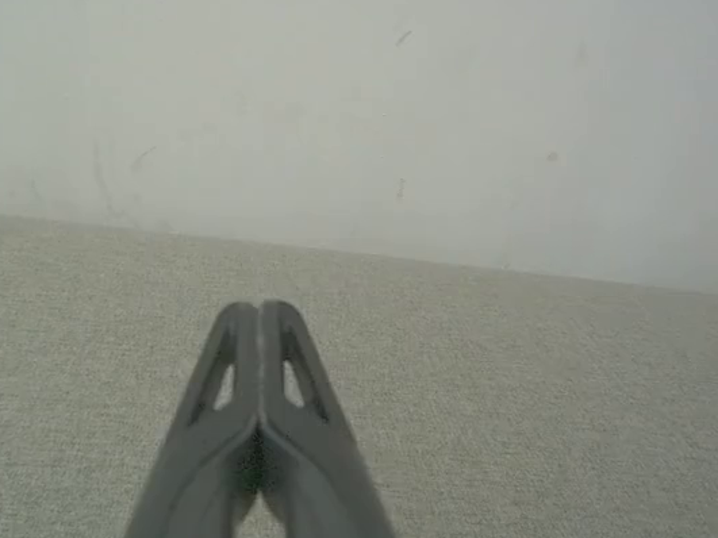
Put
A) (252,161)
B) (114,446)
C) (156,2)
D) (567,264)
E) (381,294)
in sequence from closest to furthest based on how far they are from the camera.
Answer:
1. (114,446)
2. (381,294)
3. (156,2)
4. (252,161)
5. (567,264)

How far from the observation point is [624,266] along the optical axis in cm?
68.1

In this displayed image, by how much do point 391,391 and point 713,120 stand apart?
0.453 m

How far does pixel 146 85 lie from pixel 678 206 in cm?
49.4

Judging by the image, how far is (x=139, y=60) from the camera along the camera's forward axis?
508mm

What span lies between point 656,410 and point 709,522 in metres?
0.066

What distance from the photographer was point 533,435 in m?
0.306

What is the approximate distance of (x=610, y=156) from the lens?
61.3 centimetres

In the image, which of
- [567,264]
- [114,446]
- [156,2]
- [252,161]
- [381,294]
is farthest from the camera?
[567,264]

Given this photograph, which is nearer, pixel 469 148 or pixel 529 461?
pixel 529 461

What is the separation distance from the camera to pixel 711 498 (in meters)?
0.295

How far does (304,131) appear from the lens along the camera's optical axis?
56.1cm

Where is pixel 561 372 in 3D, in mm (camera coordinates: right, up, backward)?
(101, -52, -353)

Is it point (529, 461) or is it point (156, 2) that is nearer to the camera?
point (529, 461)

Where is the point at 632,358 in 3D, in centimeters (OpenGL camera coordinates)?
(14.3, -4.7, -37.4)

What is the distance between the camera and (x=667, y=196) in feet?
2.114

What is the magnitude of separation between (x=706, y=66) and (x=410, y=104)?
249 millimetres

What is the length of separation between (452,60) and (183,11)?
218mm

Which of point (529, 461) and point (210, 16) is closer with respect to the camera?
point (529, 461)

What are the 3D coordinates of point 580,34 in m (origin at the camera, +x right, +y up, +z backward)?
(0.177, 0.189, -0.545)

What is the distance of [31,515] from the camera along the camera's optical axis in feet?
0.734

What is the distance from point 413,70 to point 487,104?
72 millimetres

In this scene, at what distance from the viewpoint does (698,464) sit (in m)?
0.311
